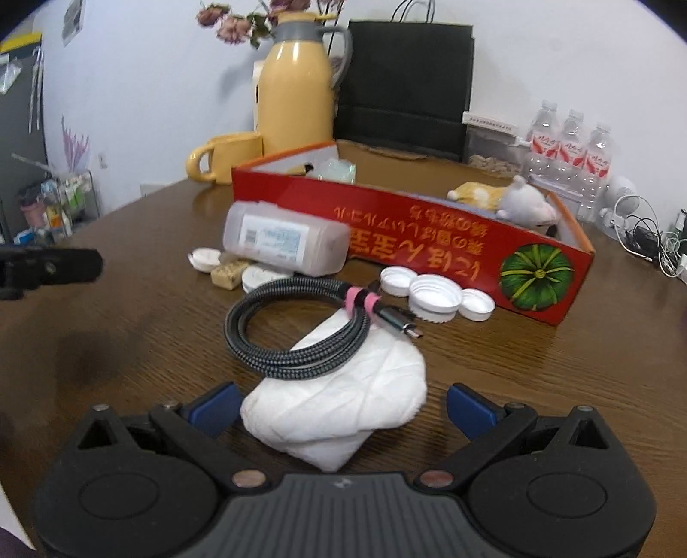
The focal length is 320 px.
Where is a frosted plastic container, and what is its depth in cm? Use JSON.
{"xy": [261, 231], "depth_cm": 21.7}
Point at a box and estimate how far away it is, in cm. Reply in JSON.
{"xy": [399, 213], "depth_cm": 23.2}
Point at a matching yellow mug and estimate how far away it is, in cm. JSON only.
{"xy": [227, 152], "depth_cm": 44.5}
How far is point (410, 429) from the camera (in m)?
0.151
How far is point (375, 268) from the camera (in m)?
0.269
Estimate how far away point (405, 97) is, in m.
0.494
